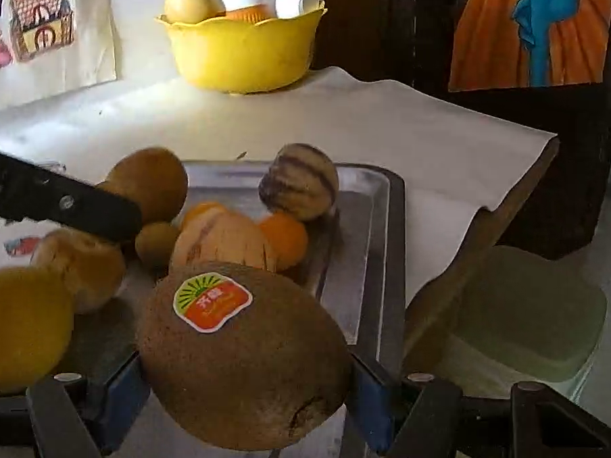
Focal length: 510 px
Of the two, the big kiwi near <243, 353> and the steel tray near <375, 255>, which is closest to the camera?
1: the big kiwi
2: the steel tray
1

Could you tell me whether the big kiwi near <243, 353> would fit into a gap 8 centimetres wide?
1: Yes
2: No
1

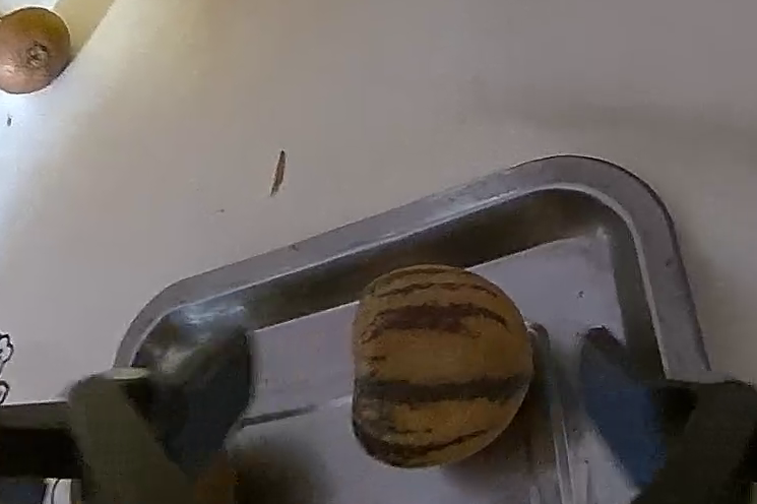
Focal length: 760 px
Could you tell me whether the striped fruit near <440, 366> would fit into a gap 3 centimetres wide?
1: No
2: Yes
1

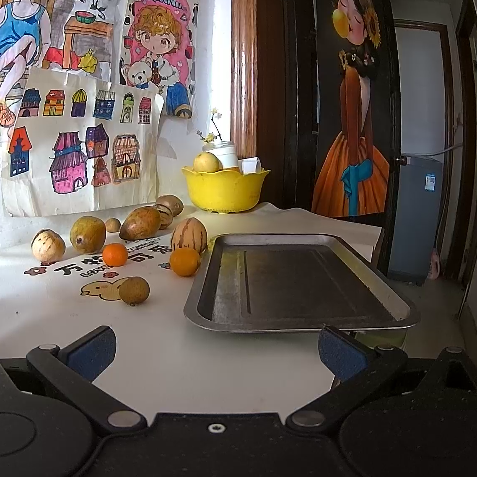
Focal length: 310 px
Could you tell me whether the longan near <135, 290> would fit into a gap 6 centimetres wide?
1: Yes
2: No
1

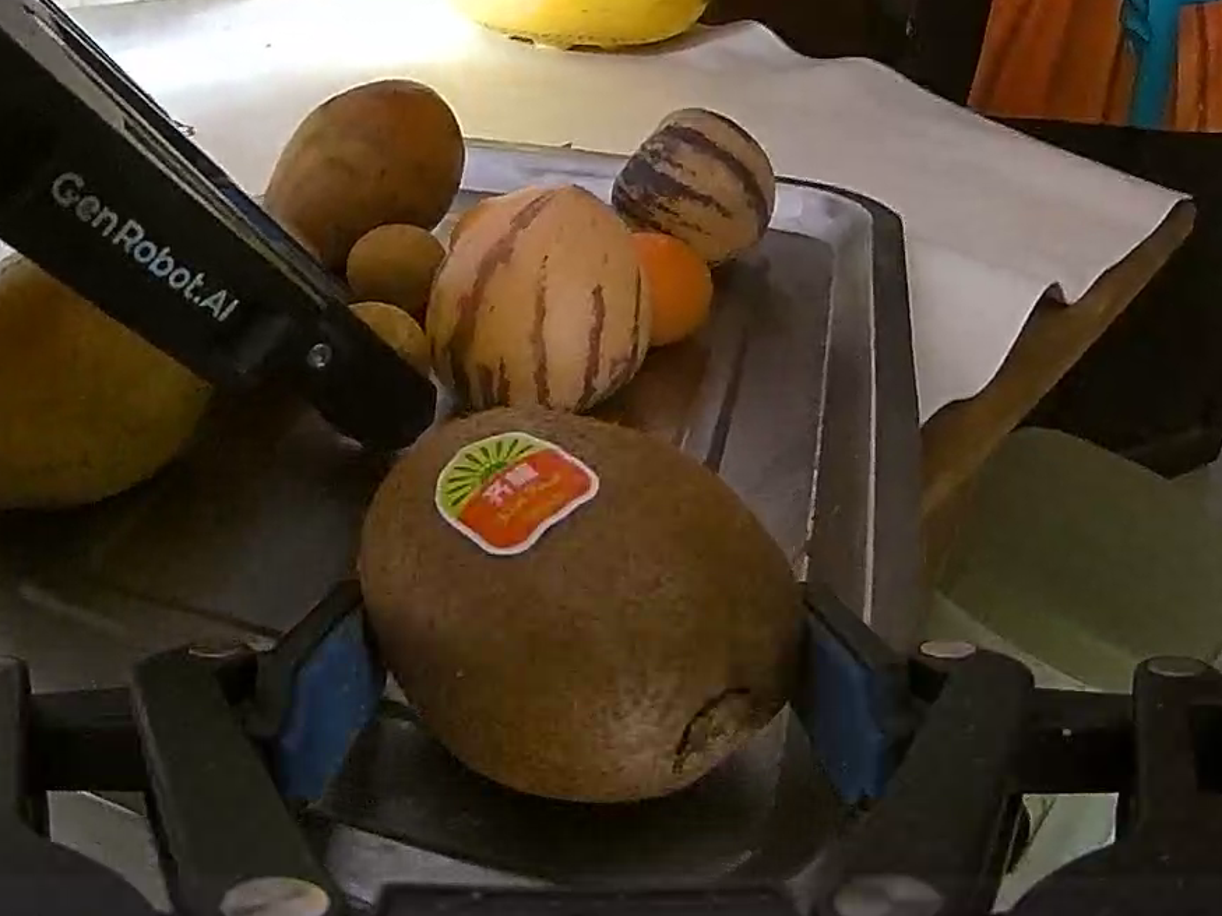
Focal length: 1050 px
Could you tell me whether the stickered kiwi near <580, 599> would fit into a gap 2.5 centimetres wide?
1: No
2: Yes
1

